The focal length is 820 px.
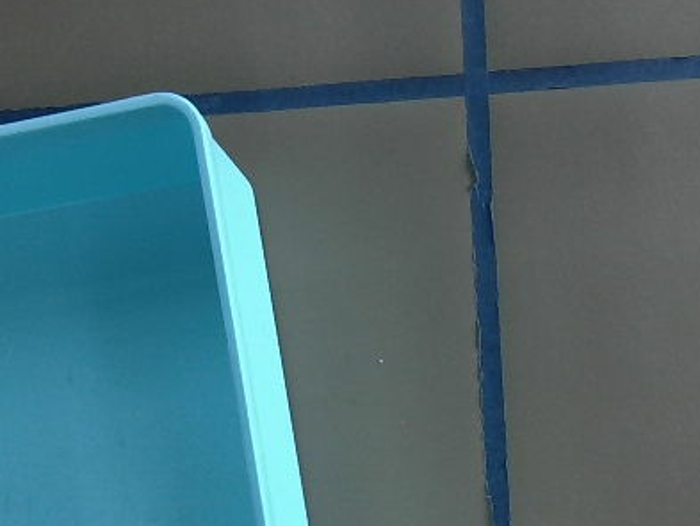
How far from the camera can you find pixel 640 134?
14.22 inches

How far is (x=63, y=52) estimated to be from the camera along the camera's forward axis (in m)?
0.394

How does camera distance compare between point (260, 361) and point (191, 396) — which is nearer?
point (260, 361)

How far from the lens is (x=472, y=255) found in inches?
14.47

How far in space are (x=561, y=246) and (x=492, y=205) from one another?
3.6 cm

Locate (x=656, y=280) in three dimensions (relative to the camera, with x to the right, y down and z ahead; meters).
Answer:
(0.135, 0.008, 0.357)

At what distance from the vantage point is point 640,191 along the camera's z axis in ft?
1.181

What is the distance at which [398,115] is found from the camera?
1.229ft

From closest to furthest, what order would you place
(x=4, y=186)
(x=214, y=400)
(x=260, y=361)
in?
(x=260, y=361) < (x=4, y=186) < (x=214, y=400)

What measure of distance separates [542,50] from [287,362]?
18.0 centimetres

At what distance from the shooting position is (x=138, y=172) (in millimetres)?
353

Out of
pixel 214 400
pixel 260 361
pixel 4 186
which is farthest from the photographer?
pixel 214 400

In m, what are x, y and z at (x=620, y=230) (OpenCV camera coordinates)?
(0.120, -0.014, 0.360)

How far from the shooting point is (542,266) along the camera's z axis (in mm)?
364

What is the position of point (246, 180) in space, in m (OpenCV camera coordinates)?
(-0.046, -0.036, 0.370)

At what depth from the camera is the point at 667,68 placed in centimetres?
36.1

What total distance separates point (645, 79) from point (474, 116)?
0.076 m

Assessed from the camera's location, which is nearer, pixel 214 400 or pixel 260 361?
pixel 260 361

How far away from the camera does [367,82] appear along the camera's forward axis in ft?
1.236

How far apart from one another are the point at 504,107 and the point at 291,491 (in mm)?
192

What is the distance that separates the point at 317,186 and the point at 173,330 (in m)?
0.093

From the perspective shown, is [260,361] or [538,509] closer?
[260,361]

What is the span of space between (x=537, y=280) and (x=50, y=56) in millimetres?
247
